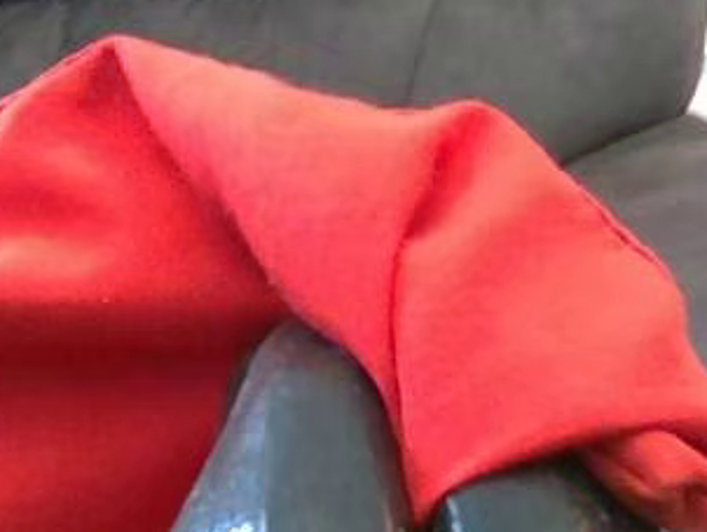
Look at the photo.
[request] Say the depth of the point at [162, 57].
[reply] Around 10.0 cm
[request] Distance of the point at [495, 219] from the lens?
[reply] Around 7.4 cm
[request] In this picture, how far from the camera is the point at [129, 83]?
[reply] Around 10.0 cm
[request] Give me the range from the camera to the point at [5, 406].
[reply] Around 9.3 cm
